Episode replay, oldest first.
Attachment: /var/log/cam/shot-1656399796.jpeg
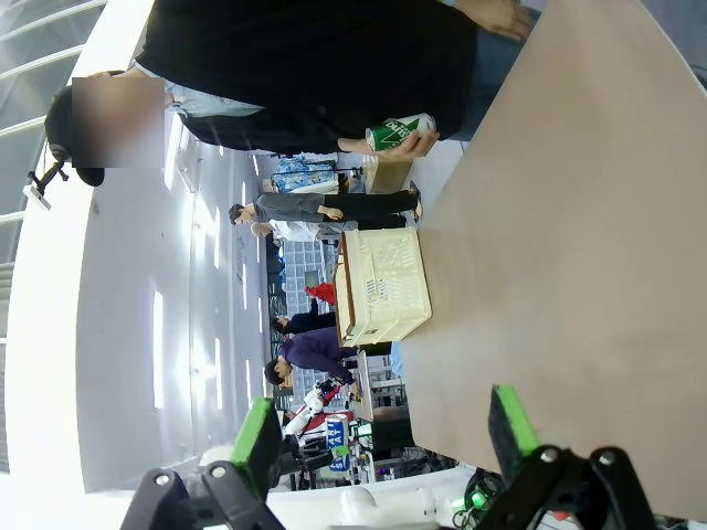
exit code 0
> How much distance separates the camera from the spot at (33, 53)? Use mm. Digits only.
2276
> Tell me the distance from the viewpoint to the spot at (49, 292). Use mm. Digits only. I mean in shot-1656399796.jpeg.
1904
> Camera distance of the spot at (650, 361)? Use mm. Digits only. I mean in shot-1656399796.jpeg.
321
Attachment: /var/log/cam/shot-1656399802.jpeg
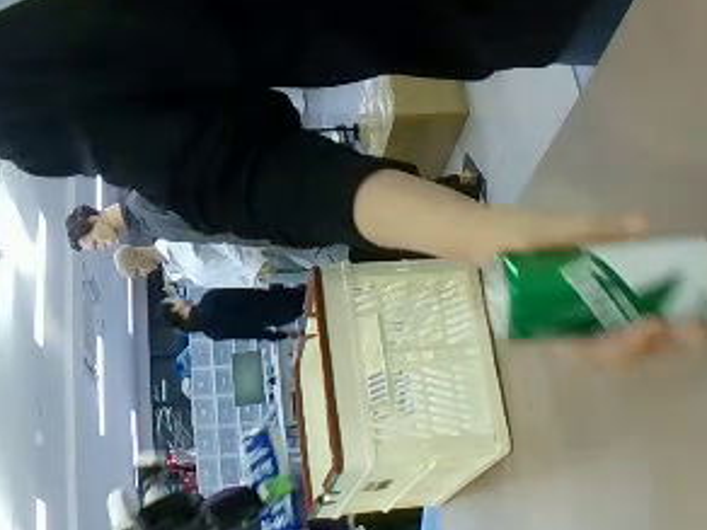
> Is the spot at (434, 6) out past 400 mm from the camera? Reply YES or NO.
YES
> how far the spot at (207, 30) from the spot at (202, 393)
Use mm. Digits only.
4430
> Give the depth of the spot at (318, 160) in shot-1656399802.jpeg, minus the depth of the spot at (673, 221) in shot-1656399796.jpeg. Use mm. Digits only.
447
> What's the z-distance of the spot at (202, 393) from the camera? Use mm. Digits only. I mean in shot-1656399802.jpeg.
4959
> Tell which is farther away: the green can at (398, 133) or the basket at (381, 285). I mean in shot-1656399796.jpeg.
basket
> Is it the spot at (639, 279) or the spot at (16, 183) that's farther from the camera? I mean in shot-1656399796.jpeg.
spot at (16, 183)
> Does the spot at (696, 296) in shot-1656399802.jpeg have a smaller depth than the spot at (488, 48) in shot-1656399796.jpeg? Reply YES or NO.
YES
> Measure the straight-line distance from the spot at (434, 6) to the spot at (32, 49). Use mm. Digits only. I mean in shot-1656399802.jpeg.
343
